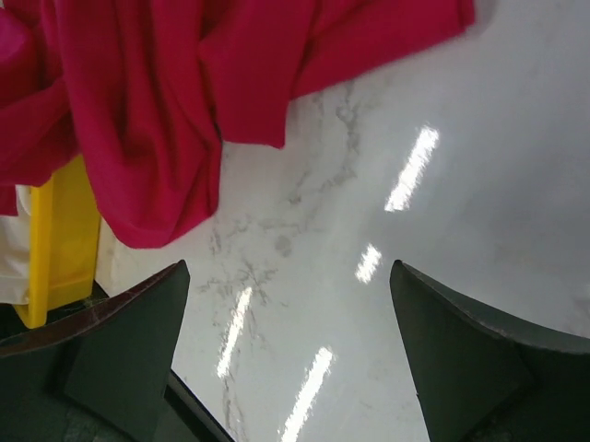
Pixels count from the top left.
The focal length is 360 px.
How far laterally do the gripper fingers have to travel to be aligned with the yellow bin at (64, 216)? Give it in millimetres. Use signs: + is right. -200
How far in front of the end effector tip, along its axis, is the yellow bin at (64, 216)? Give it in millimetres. 129
